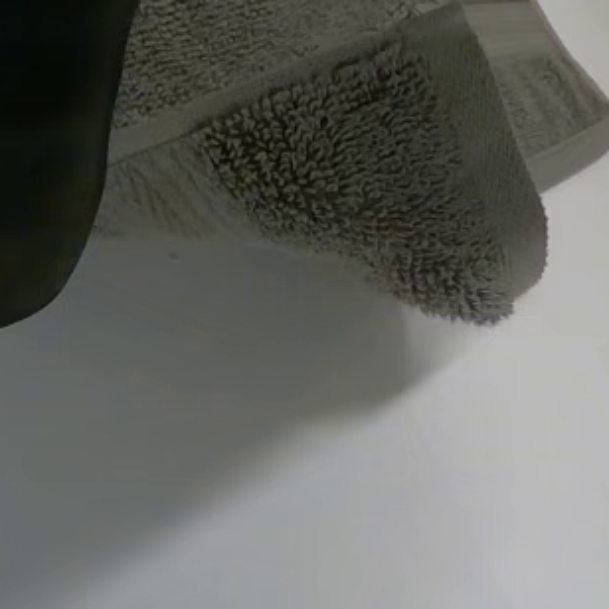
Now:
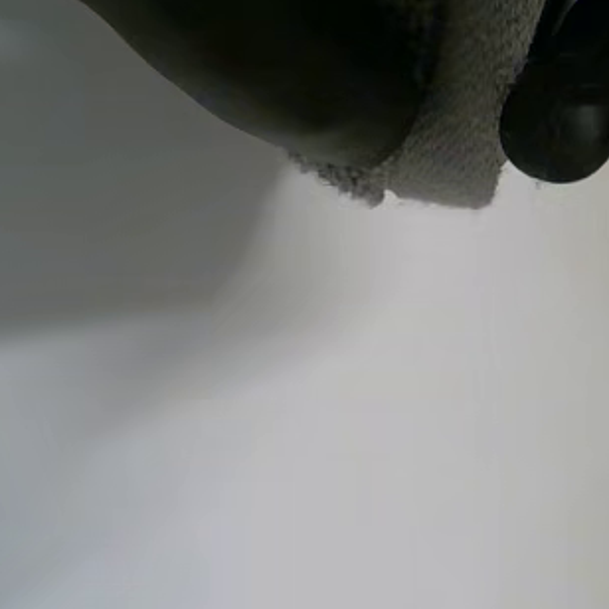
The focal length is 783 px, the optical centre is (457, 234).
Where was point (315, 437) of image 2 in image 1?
[569, 502]
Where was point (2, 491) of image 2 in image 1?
[379, 607]
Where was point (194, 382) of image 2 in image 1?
[471, 483]
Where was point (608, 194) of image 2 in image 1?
out of view
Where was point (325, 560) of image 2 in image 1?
out of view
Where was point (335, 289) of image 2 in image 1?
[542, 371]
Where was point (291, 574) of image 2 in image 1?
out of view
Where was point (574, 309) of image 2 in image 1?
out of view
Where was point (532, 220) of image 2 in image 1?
out of view
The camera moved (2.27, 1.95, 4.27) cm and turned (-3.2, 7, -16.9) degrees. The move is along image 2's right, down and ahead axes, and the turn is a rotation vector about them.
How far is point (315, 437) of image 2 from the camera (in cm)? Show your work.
In image 1: (569, 502)
Lens distortion: small
With the camera's turn undone = (569, 502) rotated by (3.2, -7, 16.9) degrees = (398, 460)
Shift in x = 398 − 315 = 83 px
Pixels from centre = 398 − 457 = -59 px
Depth = (focal length × move right − pixels from centre × move ahead) / shift = (783 × 2.27 − (-59) × 4.27) / 83 = (1777.41 − (-251.93)) / 83 = 2029.34 / 83 = 24.4 cm
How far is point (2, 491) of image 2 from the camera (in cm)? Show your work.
In image 1: (379, 607)
Lens distortion: small
With the camera's turn undone = (379, 607) rotated by (3.2, -7, 16.9) degrees = (185, 512)
Shift in x = 185 − 2 = 183 px
Pixels from centre = 185 − 457 = -272 px
Depth = (focal length × move right − pixels from centre × move ahead) / shift = (783 × 2.27 − (-272) × 4.27) / 183 = (1777.41 − (-1161.44)) / 183 = 2938.85 / 183 = 16.1 cm
